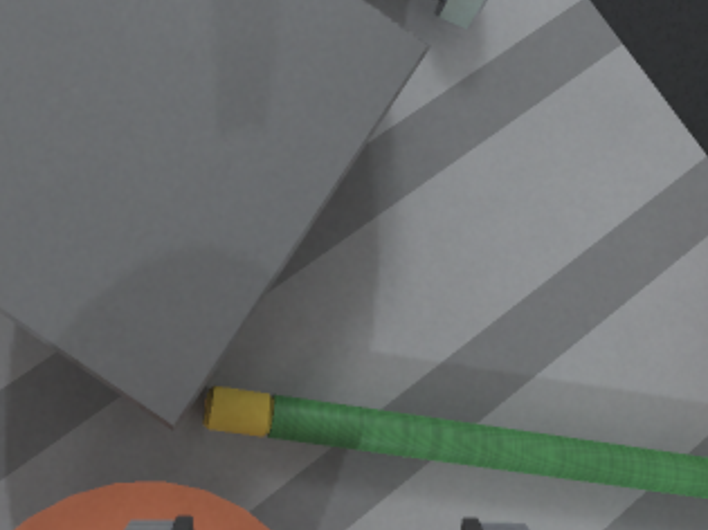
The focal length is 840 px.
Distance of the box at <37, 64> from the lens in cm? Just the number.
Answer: 14.5
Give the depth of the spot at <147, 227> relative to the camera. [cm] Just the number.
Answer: 14.6
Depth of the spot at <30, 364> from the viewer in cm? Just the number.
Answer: 17.2
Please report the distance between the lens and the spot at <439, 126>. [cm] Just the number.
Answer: 19.5
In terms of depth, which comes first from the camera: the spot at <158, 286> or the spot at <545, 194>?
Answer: spot at <158, 286>
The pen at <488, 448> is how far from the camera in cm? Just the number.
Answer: 18.1
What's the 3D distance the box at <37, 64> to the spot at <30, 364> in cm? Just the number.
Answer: 6.3
